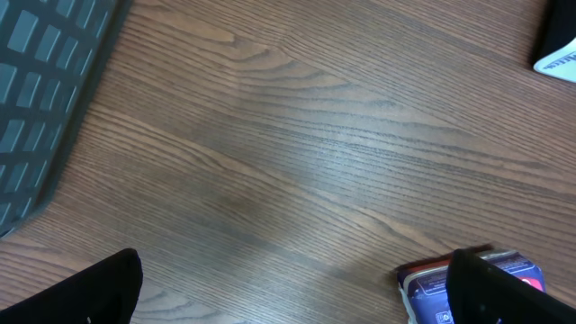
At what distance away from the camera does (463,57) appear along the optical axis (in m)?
0.32

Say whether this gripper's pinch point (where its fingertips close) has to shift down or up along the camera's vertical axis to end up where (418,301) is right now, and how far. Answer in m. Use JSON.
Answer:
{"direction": "down", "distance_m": 0.096}

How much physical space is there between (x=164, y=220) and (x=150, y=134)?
9.3cm

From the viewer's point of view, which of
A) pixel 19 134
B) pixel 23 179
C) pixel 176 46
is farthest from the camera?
pixel 176 46

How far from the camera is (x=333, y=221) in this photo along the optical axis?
1.044 feet

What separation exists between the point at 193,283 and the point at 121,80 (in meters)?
0.23

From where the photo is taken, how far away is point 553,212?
32.4 cm

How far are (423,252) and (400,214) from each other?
0.05 meters

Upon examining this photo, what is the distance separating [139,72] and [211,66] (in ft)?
0.25

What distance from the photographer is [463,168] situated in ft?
1.05

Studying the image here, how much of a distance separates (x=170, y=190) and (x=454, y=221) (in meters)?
0.31

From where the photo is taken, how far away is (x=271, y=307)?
1.047ft

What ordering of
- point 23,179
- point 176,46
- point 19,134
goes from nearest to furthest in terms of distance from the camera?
point 19,134 → point 23,179 → point 176,46

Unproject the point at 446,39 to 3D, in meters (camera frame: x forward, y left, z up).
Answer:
(0.316, -0.172, 0.135)

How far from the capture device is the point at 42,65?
0.700 feet

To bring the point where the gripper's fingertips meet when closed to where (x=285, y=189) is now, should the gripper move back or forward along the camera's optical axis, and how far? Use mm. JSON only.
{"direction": "forward", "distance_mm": 220}

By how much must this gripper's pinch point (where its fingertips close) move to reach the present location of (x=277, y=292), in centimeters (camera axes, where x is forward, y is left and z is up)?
(22.3, 1.1, -10.7)

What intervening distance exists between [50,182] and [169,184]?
11.3cm

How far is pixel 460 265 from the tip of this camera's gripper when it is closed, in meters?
0.05

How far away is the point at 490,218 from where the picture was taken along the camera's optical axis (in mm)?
323

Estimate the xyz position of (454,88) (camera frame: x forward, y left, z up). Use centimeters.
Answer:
(31.7, -18.1, 8.1)

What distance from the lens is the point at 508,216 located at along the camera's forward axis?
0.32 meters

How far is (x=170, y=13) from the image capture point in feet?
1.01

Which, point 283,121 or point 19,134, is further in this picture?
point 283,121

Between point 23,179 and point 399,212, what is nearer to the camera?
point 23,179

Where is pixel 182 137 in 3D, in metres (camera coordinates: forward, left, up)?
(0.311, 0.114, 0.028)

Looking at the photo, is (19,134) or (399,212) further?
(399,212)
